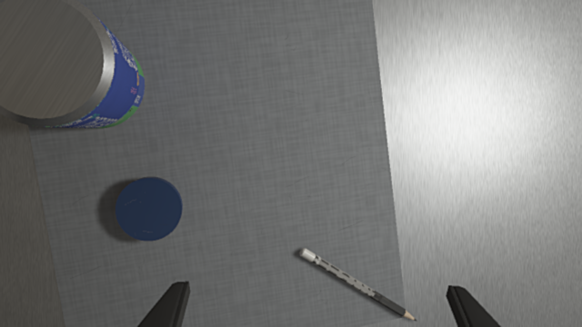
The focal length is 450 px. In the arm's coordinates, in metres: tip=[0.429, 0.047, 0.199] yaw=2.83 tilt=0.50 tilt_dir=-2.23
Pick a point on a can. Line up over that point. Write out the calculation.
Can: pixel (65, 67)
Spot straight below the gripper: (247, 190)
Error right in the picture ≈ -0.100 m
Error up in the picture ≈ 0.076 m
Picture right, in the arm's axes = (cos(yaw), sin(yaw)) = (cos(2.83), sin(2.83)) = (-0.952, 0.307)
Picture up, in the arm's axes = (-sin(yaw), cos(yaw)) = (-0.307, -0.952)
Move = error right · picture right + error up · picture up = -0.100 · (-0.952, 0.307) + 0.076 · (-0.307, -0.952) = (0.072, -0.103) m
Goal = tip + move = (0.429, 0.047) + (0.072, -0.103) = (0.501, -0.056) m
Length of the move = √(0.072² + (-0.103)²) = 0.126 m
Lined up before the move (within 0.02 m)? 0.126 ≥ 0.02, so no
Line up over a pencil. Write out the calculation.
Pencil: pixel (355, 283)
Spot straight below the gripper: (247, 190)
Error right in the picture ≈ 0.090 m
Error up in the picture ≈ -0.079 m
Picture right, in the arm's axes = (cos(yaw), sin(yaw)) = (cos(2.83), sin(2.83)) = (-0.952, 0.307)
Picture up, in the arm's axes = (-sin(yaw), cos(yaw)) = (-0.307, -0.952)
Move = error right · picture right + error up · picture up = 0.090 · (-0.952, 0.307) + (-0.079) · (-0.307, -0.952) = (-0.061, 0.103) m
Goal = tip + move = (0.429, 0.047) + (-0.061, 0.103) = (0.368, 0.150) m
Length of the move = √((-0.061)² + 0.103²) = 0.120 m
Lined up before the move (within 0.02 m)? 0.120 ≥ 0.02, so no
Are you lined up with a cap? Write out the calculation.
Cap: pixel (149, 209)
Spot straight below the gripper: (247, 190)
Error right in the picture ≈ -0.075 m
Error up in the picture ≈ -0.013 m
Picture right, in the arm's axes = (cos(yaw), sin(yaw)) = (cos(2.83), sin(2.83)) = (-0.952, 0.307)
Picture up, in the arm's axes = (-sin(yaw), cos(yaw)) = (-0.307, -0.952)
Move = error right · picture right + error up · picture up = -0.075 · (-0.952, 0.307) + (-0.013) · (-0.307, -0.952) = (0.075, -0.011) m
Goal = tip + move = (0.429, 0.047) + (0.075, -0.011) = (0.504, 0.036) m
Length of the move = √(0.075² + (-0.011)²) = 0.076 m
Lined up (within 0.02 m)? 0.076 ≥ 0.02, so no
